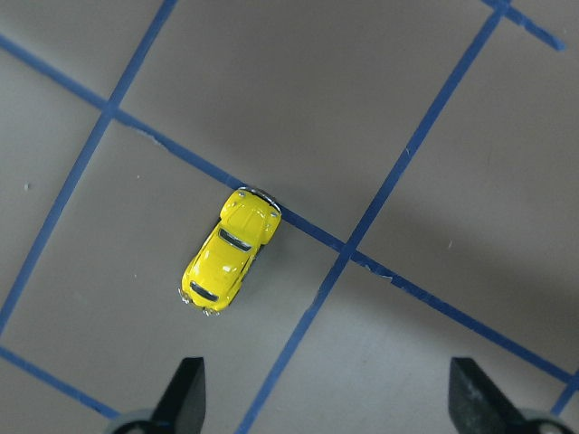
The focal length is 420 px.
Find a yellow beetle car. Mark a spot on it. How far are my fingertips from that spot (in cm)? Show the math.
Where the fingertips would meet: pixel (324, 368), depth: about 16.0 cm
Yellow beetle car: pixel (250, 216), depth: about 31.5 cm
Ahead = object depth - fingertip depth = 31.5 - 16.0 = 15.5 cm
Right of the fingertips: about -4.5 cm
Down from the fingertips: about -5.8 cm
Straight-line distance = sqrt(ahead^2 + right^2 + down^2) = sqrt(15.5^2 + (-4.5)^2 + (-5.8)^2) = 17.2 cm
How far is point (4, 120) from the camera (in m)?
0.332
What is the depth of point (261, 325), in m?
0.352
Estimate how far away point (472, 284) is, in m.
0.346
